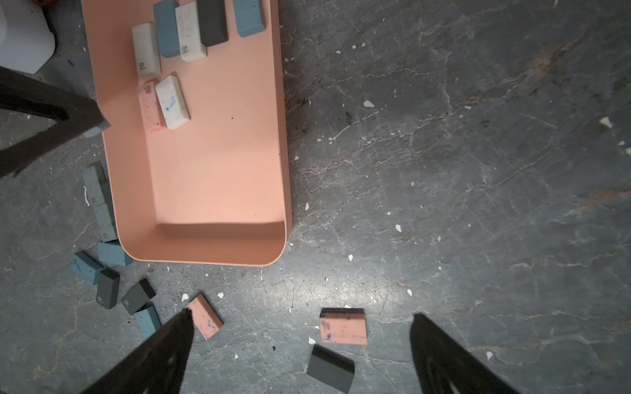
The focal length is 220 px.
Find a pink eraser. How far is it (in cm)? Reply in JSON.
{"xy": [207, 320], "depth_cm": 25.6}
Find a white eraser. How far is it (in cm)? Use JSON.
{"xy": [143, 32], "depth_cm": 23.3}
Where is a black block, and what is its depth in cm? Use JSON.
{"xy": [331, 368], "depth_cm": 22.3}
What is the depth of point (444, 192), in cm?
18.9
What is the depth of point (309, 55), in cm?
20.3
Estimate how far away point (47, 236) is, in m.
0.324
